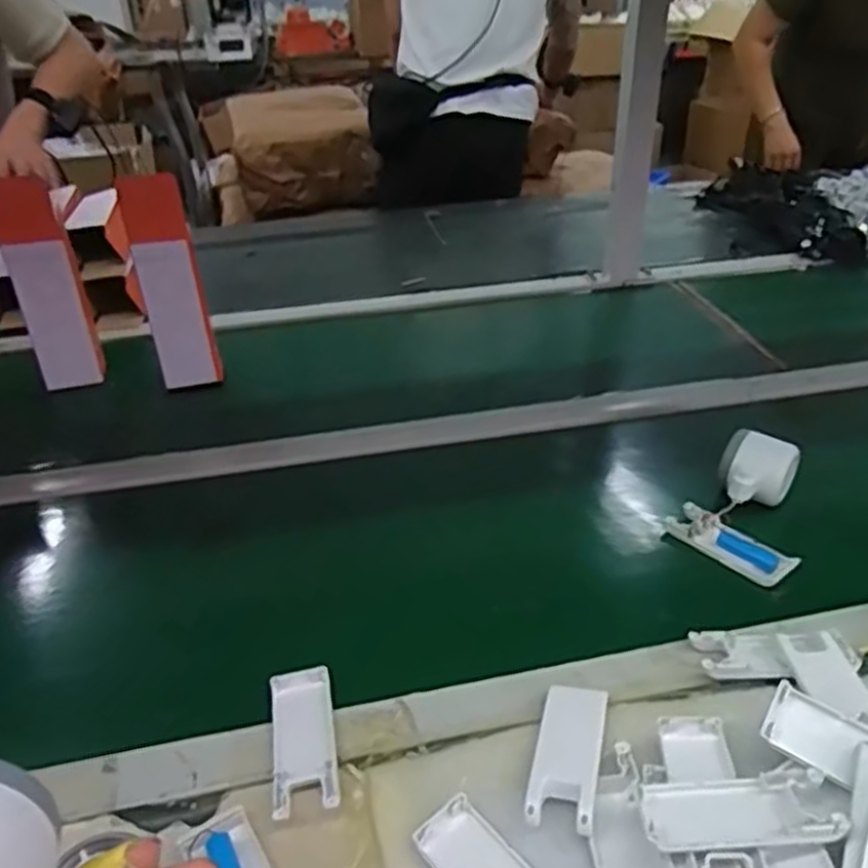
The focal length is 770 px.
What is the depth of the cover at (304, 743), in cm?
49.9
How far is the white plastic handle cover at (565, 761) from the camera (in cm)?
47.6
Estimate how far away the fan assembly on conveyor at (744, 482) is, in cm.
66.4
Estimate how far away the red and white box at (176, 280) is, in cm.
86.8
